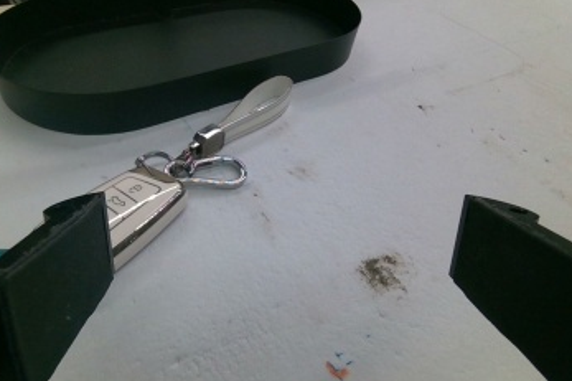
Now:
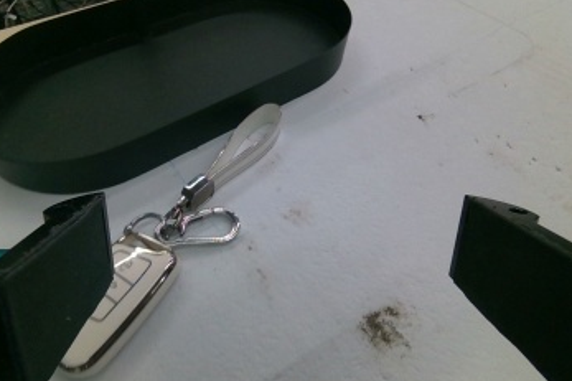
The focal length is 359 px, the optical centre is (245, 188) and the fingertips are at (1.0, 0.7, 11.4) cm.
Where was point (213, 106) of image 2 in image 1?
[229, 67]
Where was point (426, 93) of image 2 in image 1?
[426, 89]
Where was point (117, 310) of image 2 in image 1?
[124, 225]
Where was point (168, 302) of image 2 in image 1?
[172, 232]
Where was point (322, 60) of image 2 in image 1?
[332, 45]
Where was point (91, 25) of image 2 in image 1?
[116, 0]
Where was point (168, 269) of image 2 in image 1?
[177, 197]
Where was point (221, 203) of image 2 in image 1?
[230, 154]
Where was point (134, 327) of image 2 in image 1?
[135, 248]
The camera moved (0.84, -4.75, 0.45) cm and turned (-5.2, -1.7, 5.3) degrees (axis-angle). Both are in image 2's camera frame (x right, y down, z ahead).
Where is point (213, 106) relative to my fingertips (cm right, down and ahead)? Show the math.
Match in image 1: (229, 67)
Lens distortion: small
Without the rotation = (229, 67) rotated by (5.2, 1.7, -5.3) degrees = (226, 31)
Parallax in y = 31 - 106 = -75 px
Pixels from centre = 31 - 188 = -157 px
Depth = (focal length * move down - pixels from centre * move ahead) / parallax = (359 * (-4.75) - (-157) * 0.45) / (-75) = (-1705.25 - (-70.65)) / (-75) = -1634.6 / (-75) = 21.8 cm
Right of the camera = (x - centre x) * depth / focal length = (213 - 245) * 21.8 / 359 = -1.9 cm
Down from the camera = (y - centre y) * depth / focal length = (106 - 188) * 21.8 / 359 = -5.0 cm
Offset = (right, down, depth) - fingertips = (-1.9, -5.0, 21.8) - (1.0, 0.7, 11.4) = (-2.9, -5.7, 10.4) cm
Would closing now pinch that exact spot? no
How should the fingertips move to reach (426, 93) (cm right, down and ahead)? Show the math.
Match in image 1: (426, 89)
Lens distortion: small
Without the rotation = (426, 89) rotated by (5.2, 1.7, -5.3) degrees = (434, 33)
Parallax in y = 33 - 93 = -60 px
Pixels from centre = 33 - 188 = -155 px
Depth = (focal length * move down - pixels from centre * move ahead) / parallax = (359 * (-4.75) - (-155) * 0.45) / (-60) = (-1705.25 - (-69.75)) / (-60) = -1635.5 / (-60) = 27.3 cm
Right of the camera = (x - centre x) * depth / focal length = (426 - 245) * 27.3 / 359 = 13.8 cm
Down from the camera = (y - centre y) * depth / focal length = (93 - 188) * 27.3 / 359 = -7.2 cm
Offset = (right, down, depth) - fingertips = (13.8, -7.2, 27.3) - (1.0, 0.7, 11.4) = (12.8, -7.9, 15.9) cm
Would closing now pinch that exact spot? no
